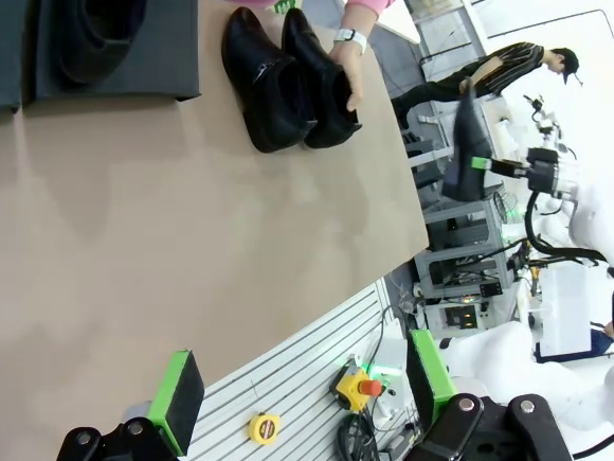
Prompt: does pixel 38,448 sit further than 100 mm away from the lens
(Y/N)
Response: Y.

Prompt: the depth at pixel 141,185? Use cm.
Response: 44.5

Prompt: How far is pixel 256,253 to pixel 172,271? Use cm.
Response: 14.6

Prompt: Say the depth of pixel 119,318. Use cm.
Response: 39.5

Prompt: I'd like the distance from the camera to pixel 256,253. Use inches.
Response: 22.4

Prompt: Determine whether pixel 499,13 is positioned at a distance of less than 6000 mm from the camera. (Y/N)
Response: Y.

